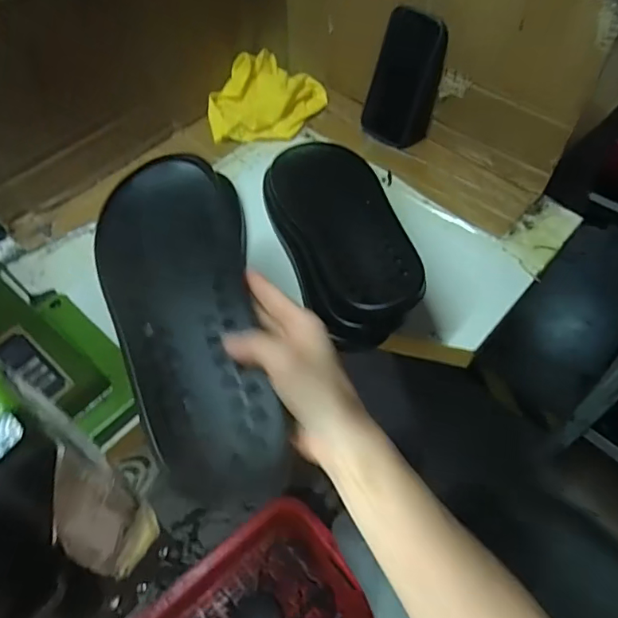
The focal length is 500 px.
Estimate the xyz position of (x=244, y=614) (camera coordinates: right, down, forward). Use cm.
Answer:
(-12.1, 57.7, 95.3)

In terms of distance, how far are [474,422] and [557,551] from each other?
312 mm

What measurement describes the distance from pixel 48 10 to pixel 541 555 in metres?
1.29

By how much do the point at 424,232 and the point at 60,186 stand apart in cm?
48.0

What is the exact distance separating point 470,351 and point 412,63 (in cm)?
38.8

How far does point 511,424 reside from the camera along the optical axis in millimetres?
1165

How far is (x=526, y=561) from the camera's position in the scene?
1114mm

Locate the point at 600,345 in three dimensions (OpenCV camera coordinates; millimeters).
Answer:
(746, 93, 1288)

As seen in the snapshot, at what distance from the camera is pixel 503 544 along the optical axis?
1153 mm

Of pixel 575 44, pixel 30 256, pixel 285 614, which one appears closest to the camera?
pixel 575 44

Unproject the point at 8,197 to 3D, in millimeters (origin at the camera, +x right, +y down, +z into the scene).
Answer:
(-374, -139, 627)

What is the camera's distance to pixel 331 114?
758 millimetres

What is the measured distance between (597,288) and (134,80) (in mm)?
1236

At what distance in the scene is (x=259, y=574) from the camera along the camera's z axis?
983 mm

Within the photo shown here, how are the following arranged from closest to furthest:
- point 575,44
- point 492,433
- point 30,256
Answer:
1. point 575,44
2. point 30,256
3. point 492,433

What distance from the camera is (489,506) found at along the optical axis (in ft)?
3.89

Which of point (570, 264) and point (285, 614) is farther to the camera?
point (570, 264)

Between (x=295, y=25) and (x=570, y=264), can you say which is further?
(x=570, y=264)

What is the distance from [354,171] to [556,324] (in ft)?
3.49

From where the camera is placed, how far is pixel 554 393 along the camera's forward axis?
1379 millimetres

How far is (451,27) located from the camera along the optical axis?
61.9 centimetres

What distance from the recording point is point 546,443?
109.6 centimetres

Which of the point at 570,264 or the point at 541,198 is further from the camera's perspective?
the point at 570,264
